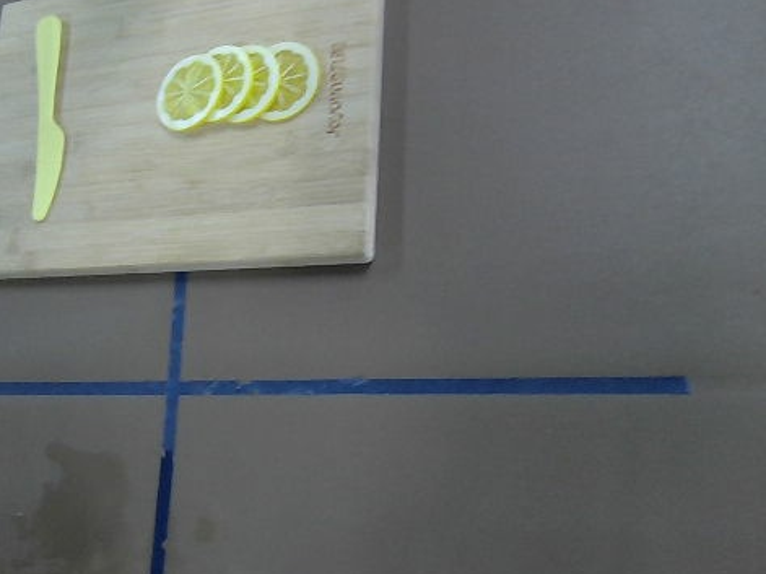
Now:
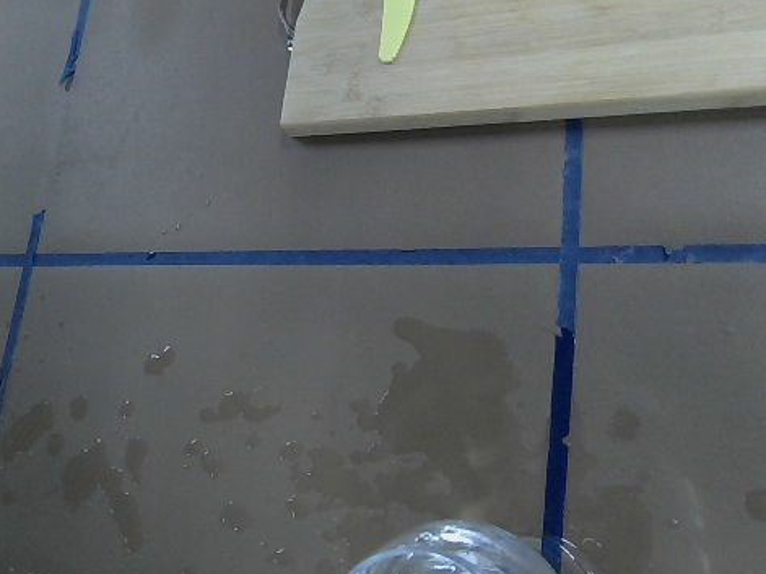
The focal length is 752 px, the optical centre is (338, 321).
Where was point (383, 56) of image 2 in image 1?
[35, 215]
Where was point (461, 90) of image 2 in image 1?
[92, 248]
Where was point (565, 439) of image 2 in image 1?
[163, 544]
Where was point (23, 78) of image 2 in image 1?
out of view
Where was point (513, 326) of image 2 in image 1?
[131, 448]
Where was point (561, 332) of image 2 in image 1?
[165, 453]
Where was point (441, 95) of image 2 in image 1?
[77, 252]
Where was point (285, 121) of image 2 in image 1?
out of view
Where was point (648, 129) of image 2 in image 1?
[230, 282]
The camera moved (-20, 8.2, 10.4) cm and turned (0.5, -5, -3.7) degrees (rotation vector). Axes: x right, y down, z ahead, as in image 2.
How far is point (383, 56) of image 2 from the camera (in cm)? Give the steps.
Same point in image 1: (35, 215)
Lens distortion: small
Corrected for the turn = (35, 215) rotated by (-0.5, 5, 3.7) degrees = (116, 208)
Shift in x = 116 - 383 = -267 px
Pixels from centre = 116 - 338 = -222 px
Depth = (focal length · move right - pixels from centre · move ahead) / shift = (752 · (-20) - (-222) · 10.4) / (-267) = (-15040 - (-2308.8)) / (-267) = -12731.2 / (-267) = 47.7 cm
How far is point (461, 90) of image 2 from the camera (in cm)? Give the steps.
Same point in image 1: (92, 248)
Lens distortion: small
Corrected for the turn = (92, 248) rotated by (-0.5, 5, 3.7) degrees = (168, 243)
Shift in x = 168 - 461 = -293 px
Pixels from centre = 168 - 338 = -170 px
Depth = (focal length · move right - pixels from centre · move ahead) / shift = (752 · (-20) - (-170) · 10.4) / (-293) = (-15040 - (-1768)) / (-293) = -13272 / (-293) = 45.3 cm
